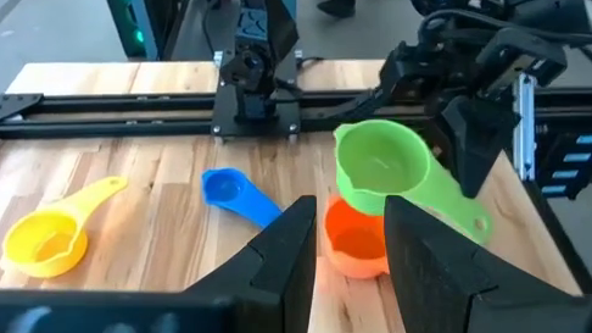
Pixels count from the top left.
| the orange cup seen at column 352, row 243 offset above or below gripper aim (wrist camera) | Down 20.3 centimeters. |
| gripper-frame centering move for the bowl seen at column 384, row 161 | Right 4.8 centimeters / down 8.1 centimeters. |
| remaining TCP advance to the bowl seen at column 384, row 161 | 23.7 centimeters. |
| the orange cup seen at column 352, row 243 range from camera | 45.1 centimeters. |
